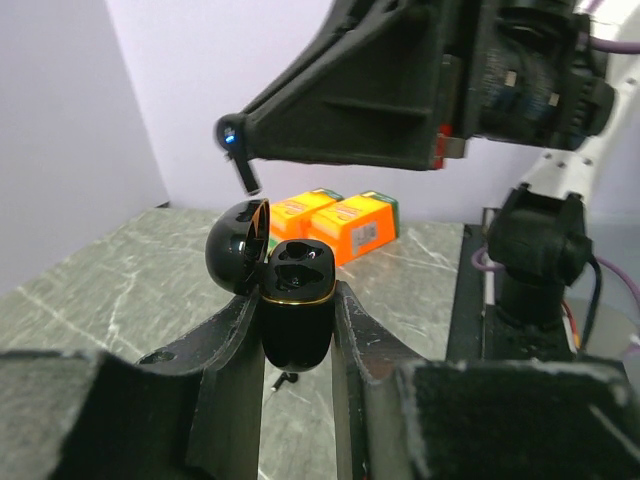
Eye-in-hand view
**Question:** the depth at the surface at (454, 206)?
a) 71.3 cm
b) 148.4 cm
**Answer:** a

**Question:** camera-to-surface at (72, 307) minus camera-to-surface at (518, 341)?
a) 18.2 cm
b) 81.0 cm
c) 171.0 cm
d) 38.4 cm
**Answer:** a

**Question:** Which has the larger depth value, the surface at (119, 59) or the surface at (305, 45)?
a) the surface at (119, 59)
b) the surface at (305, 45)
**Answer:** a

